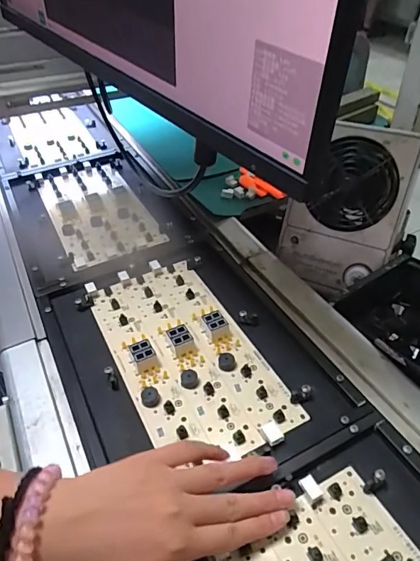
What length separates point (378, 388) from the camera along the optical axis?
0.393 meters

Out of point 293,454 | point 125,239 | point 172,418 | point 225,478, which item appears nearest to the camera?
point 225,478

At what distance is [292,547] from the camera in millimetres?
308

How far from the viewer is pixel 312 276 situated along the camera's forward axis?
574 millimetres

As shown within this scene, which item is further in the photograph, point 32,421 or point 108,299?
point 108,299

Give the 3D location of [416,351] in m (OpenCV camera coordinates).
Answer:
(0.233, 0.081, 0.489)

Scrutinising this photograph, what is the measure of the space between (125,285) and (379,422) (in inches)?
12.33

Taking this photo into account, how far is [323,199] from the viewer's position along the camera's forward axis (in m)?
0.552

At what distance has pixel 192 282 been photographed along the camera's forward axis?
1.722ft

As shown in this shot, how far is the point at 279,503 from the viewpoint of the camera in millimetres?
313

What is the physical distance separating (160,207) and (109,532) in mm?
455

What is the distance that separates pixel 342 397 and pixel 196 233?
290mm

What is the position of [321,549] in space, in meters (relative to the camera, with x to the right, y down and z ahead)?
(0.079, 0.191, 0.306)

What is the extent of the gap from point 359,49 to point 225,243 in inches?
21.21

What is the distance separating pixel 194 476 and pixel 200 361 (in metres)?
0.150

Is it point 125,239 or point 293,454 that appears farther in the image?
point 125,239

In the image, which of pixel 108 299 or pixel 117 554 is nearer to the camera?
pixel 117 554

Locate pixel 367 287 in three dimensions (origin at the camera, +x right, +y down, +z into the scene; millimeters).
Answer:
(185, 8, 510)

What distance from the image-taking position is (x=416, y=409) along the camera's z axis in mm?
371

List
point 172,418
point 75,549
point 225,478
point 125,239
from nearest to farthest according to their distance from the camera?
point 75,549, point 225,478, point 172,418, point 125,239

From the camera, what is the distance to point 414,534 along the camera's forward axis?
31.5 cm

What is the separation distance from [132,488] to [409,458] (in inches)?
8.68

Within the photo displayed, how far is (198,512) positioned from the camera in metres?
0.280
